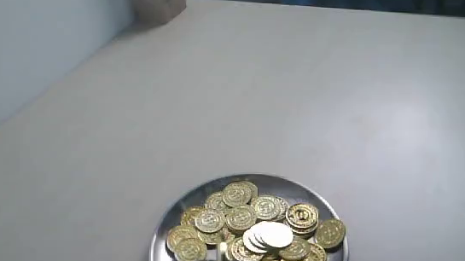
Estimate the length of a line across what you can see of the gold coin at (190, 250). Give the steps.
True size: about 3.3 cm
Endpoints: (175, 256), (205, 246)
Size in pixels = sqrt((205 - 175)^2 + (256 - 246)^2) = 32 px
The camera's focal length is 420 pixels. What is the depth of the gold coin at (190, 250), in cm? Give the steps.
Distance from the camera = focal length * true size / size in pixels = 420 * 3.3 / 32 = 43.3 cm
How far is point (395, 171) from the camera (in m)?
0.502
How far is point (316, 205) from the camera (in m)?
0.464
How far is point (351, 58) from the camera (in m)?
0.691
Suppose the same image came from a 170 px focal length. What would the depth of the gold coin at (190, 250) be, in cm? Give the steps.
Distance from the camera = focal length * true size / size in pixels = 170 * 3.3 / 32 = 17.5 cm
